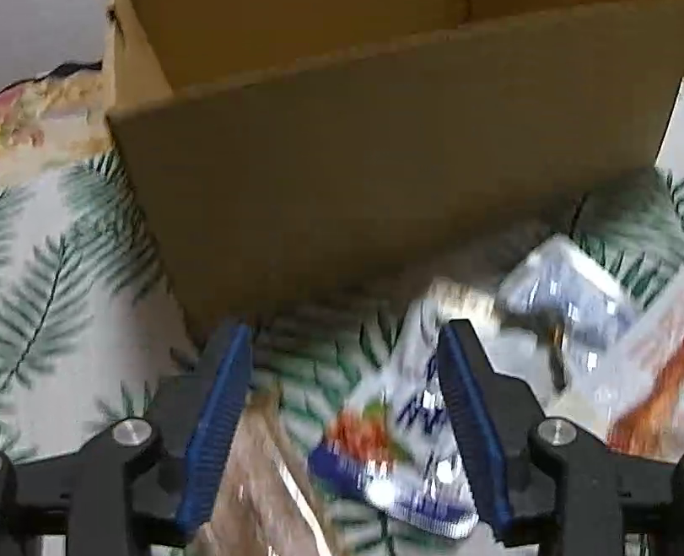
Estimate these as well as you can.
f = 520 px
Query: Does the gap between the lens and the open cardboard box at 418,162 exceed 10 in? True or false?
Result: false
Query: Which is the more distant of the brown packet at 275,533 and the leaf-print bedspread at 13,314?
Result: leaf-print bedspread
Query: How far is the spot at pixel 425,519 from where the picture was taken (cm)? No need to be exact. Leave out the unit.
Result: 18
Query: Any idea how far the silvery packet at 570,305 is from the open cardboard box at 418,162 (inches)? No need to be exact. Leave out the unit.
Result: 4
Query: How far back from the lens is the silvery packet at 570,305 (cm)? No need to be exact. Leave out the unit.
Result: 22
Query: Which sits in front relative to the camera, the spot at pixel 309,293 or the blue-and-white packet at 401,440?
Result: blue-and-white packet at 401,440
